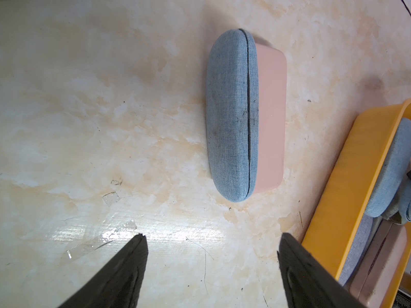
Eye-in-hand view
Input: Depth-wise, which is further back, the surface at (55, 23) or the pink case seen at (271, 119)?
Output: the pink case seen at (271, 119)
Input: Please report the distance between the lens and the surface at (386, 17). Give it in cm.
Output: approx. 33.6 cm
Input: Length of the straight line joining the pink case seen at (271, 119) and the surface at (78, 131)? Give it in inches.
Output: approx. 7.8 in
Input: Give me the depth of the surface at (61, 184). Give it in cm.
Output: approx. 15.2 cm
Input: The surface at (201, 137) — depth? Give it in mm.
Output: approx. 201 mm
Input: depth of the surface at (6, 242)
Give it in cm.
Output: approx. 14.3 cm
